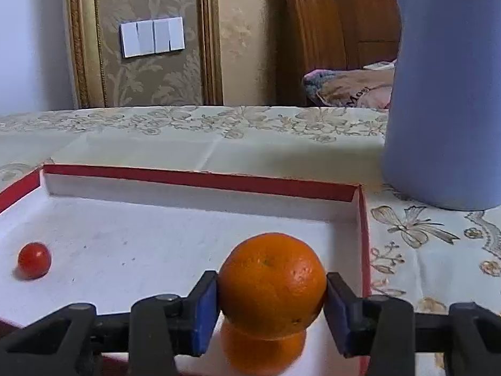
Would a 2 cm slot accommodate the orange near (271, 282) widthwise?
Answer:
No
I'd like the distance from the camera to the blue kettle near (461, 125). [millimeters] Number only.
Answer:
323
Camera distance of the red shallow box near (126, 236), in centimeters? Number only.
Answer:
31.0
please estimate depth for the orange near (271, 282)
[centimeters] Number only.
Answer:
12.3
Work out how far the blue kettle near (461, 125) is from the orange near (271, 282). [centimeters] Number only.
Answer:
27.5
